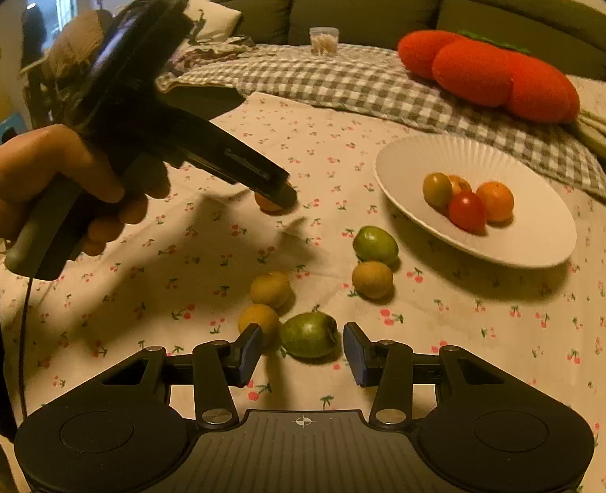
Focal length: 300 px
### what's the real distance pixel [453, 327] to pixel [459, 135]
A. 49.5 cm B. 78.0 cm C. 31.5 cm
C

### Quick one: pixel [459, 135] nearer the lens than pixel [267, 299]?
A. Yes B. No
B

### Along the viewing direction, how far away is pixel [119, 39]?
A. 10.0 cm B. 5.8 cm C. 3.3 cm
A

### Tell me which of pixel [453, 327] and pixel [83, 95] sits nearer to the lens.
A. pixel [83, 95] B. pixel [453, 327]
A

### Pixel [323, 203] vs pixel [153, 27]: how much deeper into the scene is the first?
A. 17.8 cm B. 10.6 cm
A

